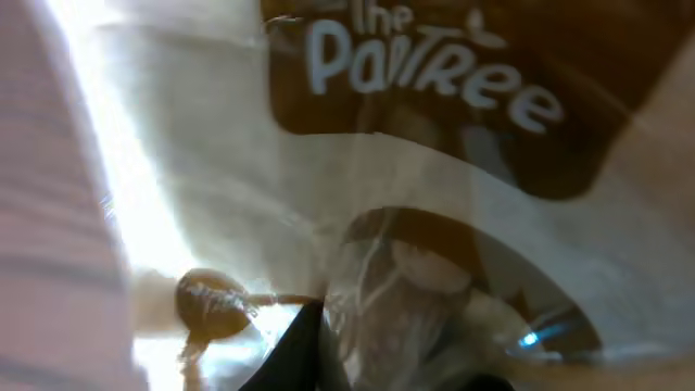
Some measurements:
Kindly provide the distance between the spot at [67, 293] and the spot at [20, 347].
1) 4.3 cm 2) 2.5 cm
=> 2)
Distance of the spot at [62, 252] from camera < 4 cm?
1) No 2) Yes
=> 1)
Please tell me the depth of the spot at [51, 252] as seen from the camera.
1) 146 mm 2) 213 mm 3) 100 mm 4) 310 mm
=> 3)
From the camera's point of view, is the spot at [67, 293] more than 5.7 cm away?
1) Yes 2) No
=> 1)
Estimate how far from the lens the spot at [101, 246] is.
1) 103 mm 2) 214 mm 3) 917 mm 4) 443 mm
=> 1)
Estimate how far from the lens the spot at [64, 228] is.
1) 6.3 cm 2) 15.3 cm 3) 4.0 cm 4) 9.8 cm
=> 4)
